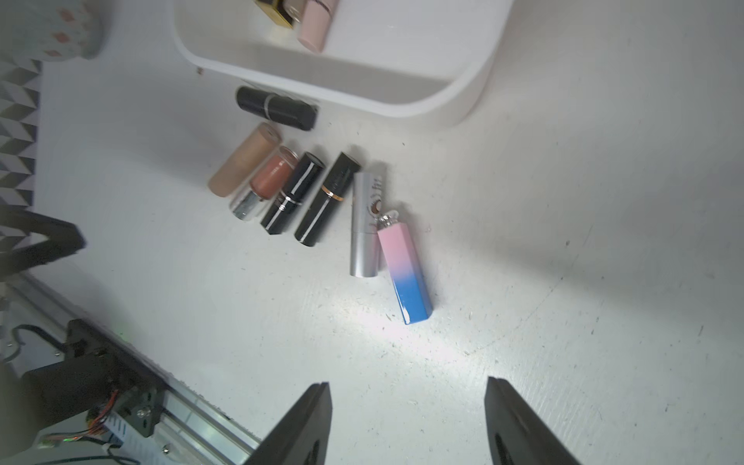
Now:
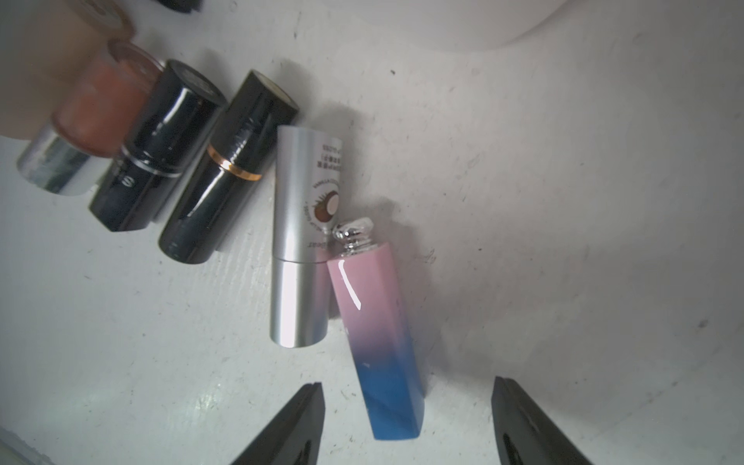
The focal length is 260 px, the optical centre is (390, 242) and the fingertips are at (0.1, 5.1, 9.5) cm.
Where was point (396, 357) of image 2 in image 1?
[412, 275]
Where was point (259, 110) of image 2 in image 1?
[344, 167]
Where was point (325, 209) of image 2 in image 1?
[375, 207]
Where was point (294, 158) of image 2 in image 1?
[361, 185]
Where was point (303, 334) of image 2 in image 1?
[367, 270]
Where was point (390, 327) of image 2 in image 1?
[408, 260]
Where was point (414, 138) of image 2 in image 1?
[415, 172]
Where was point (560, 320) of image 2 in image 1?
[497, 252]
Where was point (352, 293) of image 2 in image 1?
[390, 245]
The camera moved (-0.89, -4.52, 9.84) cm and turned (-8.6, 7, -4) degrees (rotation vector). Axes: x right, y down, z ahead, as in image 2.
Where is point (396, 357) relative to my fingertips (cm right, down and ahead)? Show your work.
Same point in image 1: (412, 275)
Lens distortion: small
With the camera's turn undone = (412, 275) rotated by (8.6, -7, 4) degrees = (379, 236)
Shift in y = 236 - 357 = -121 px
Pixels from centre = 236 - 242 = -6 px
Depth = (focal length * move down - pixels from centre * move ahead) / shift = (260 * (-4.52) - (-6) * 9.84) / (-121) = (-1175.2 - (-59.04)) / (-121) = -1116.16 / (-121) = 9.2 cm
Right of the camera ~ 0.2 cm
Down from the camera ~ 3.8 cm
From the fingertips = (right, down, depth) - fingertips = (0.2, 3.8, 9.2) - (0.1, 5.1, 9.5) = (0.1, -1.3, -0.3) cm
Between the fingers? maybe
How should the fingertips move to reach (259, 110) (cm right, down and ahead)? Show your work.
Same point in image 1: (344, 167)
Lens distortion: small
With the camera's turn undone = (344, 167) rotated by (8.6, -7, 4) degrees = (314, 115)
Shift in x = 314 - 259 = 55 px
Pixels from centre = 314 - 390 = -76 px
Depth = (focal length * move right - pixels from centre * move ahead) / shift = (260 * (-0.89) - (-76) * 9.84) / 55 = (-231.4 - (-747.84)) / 55 = 516.44 / 55 = 9.4 cm
Right of the camera ~ -4.8 cm
Down from the camera ~ -4.5 cm
From the fingertips = (right, down, depth) - fingertips = (-4.8, -4.5, 9.4) - (0.1, 5.1, 9.5) = (-4.9, -9.6, -0.1) cm
Between the fingers? no
